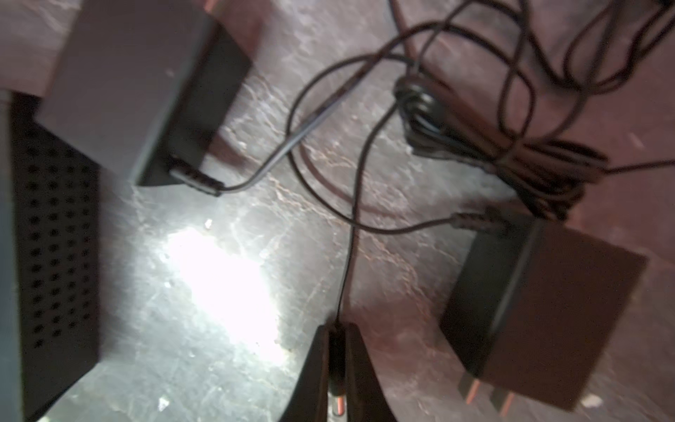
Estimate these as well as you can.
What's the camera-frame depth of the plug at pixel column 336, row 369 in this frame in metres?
0.093
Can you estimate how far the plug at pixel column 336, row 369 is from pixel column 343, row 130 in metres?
0.086
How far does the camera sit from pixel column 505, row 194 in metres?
0.089
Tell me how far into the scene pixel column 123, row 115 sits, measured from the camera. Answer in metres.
0.065
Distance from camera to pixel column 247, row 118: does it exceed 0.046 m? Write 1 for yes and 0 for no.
1
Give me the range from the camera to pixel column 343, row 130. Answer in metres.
0.088
